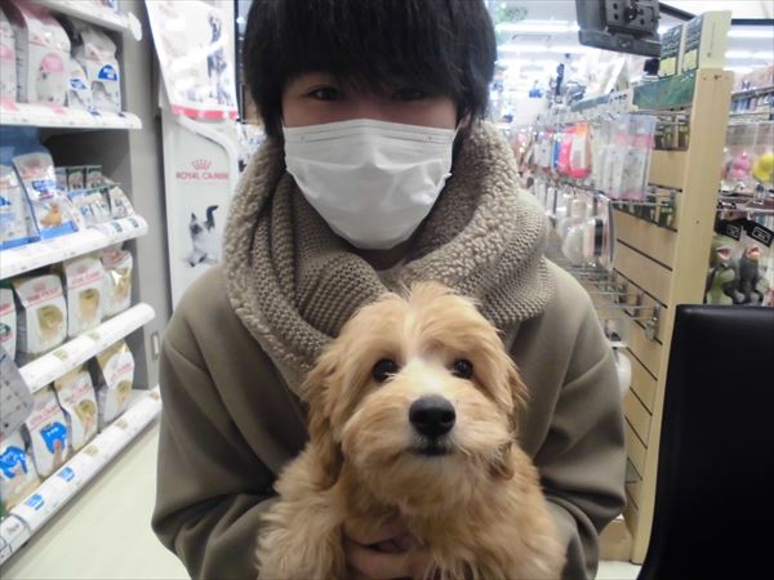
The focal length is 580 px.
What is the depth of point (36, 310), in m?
1.843
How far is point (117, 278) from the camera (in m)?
2.237
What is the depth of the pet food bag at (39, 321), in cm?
188.5
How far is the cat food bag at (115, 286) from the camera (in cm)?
228.0
